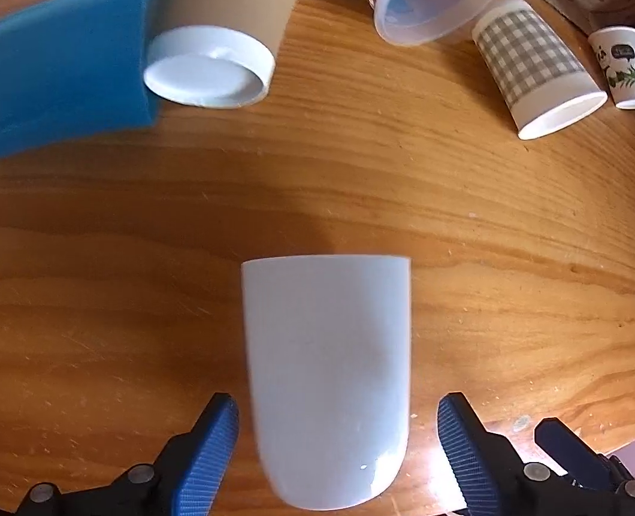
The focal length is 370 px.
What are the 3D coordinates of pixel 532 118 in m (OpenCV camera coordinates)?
(0.126, -0.088, 0.184)

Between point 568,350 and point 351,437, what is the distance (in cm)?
21.1

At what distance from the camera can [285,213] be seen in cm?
16.8

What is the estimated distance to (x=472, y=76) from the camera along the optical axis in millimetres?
215

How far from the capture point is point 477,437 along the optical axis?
8.0cm

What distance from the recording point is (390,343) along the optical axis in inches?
4.38

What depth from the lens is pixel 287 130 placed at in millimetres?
172

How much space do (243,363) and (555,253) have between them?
0.712 feet

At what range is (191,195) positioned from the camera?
0.512 ft

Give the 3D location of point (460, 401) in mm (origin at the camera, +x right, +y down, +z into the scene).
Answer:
(43, 43, 99)

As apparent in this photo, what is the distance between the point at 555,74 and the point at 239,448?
26.4cm

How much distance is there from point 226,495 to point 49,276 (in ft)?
0.430

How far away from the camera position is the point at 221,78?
137 millimetres

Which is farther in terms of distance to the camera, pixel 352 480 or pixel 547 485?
pixel 352 480

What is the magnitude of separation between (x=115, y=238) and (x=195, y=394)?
0.252ft

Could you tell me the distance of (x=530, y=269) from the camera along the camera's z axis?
0.212 meters

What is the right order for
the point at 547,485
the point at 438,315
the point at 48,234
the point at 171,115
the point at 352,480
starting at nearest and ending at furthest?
1. the point at 547,485
2. the point at 352,480
3. the point at 48,234
4. the point at 171,115
5. the point at 438,315

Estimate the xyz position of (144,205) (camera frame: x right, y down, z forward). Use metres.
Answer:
(-0.076, -0.025, 0.150)

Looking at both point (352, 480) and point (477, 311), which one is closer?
point (352, 480)

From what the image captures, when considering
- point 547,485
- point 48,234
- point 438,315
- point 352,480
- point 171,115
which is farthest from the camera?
point 438,315

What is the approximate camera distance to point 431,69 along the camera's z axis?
0.669 feet

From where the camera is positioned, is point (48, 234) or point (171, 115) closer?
point (48, 234)

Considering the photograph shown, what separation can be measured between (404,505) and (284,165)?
0.194 metres
